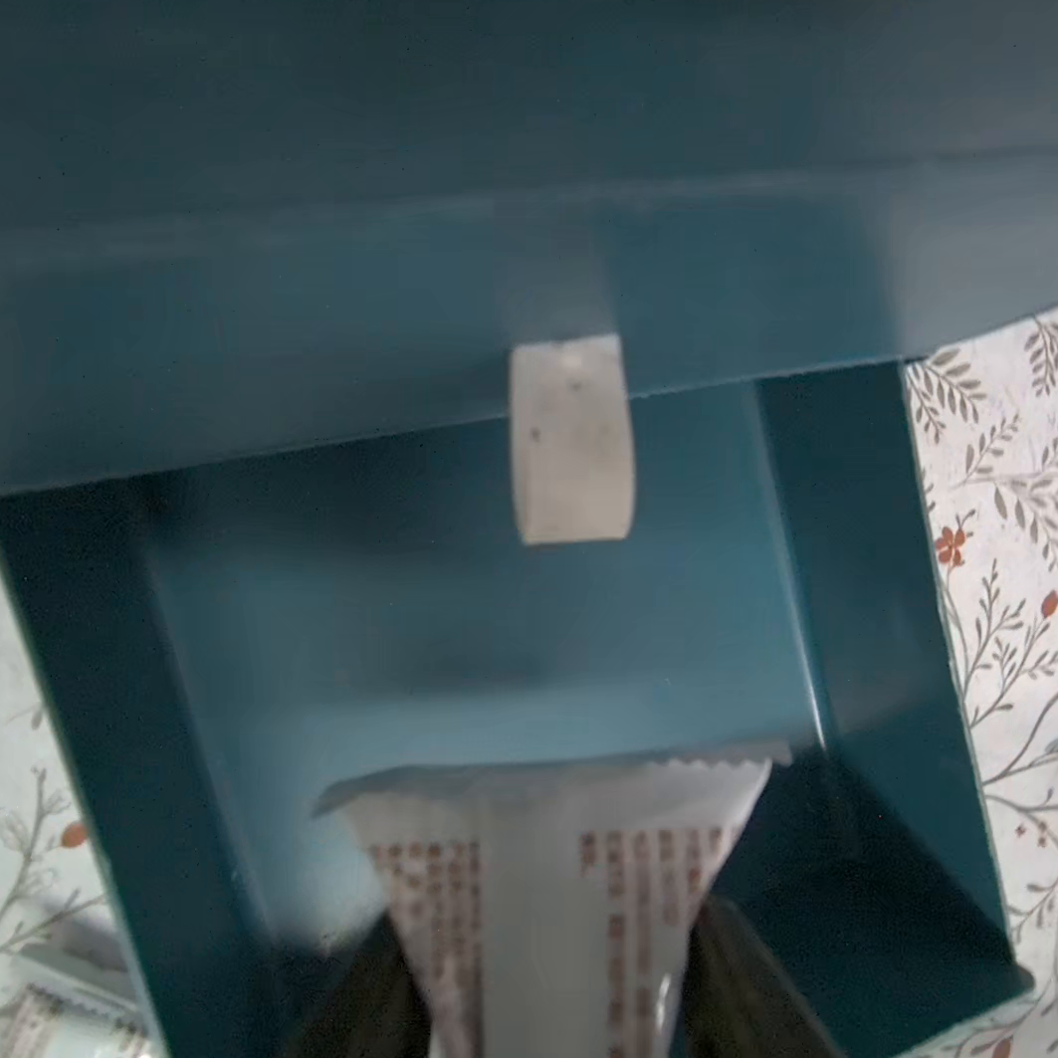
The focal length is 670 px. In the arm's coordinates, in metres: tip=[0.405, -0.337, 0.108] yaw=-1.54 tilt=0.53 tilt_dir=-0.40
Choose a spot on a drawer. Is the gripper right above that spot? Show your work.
Drawer: at (293, 623)
Where the gripper would land: (575, 939)
Error right in the image ≈ -0.054 m
Error up in the image ≈ 0.036 m
Image right, in the arm's axes = (cos(yaw), sin(yaw)) = (cos(-1.54), sin(-1.54)) = (0.031, -1.000)
Image up, in the arm's axes = (-sin(yaw), cos(yaw)) = (1.000, 0.031)
Move = error right × image right + error up × image up = -0.054 × (0.031, -1.000) + 0.036 × (1.000, 0.031) = (0.034, 0.055) m
Goal = tip + move = (0.405, -0.337) + (0.034, 0.055) = (0.439, -0.282) m
Length of the move = √(0.034² + 0.055²) = 0.065 m
Lined up (within 0.02 m)? 0.065 ≥ 0.02, so no
